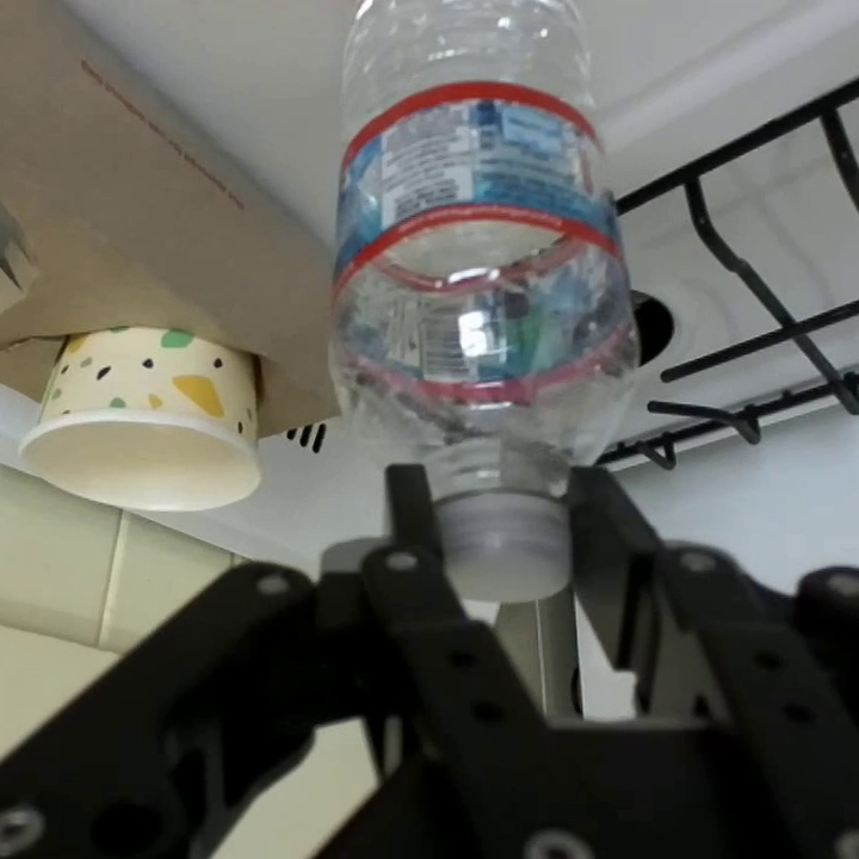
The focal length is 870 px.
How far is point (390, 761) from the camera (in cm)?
10.4
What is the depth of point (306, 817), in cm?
52.1
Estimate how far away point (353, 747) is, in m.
0.566
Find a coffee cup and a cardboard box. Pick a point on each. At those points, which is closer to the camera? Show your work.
Coffee cup: pixel (155, 383), depth ≈ 30.3 cm
Cardboard box: pixel (65, 228), depth ≈ 26.7 cm
Depths: 26.7 < 30.3
Answer: cardboard box
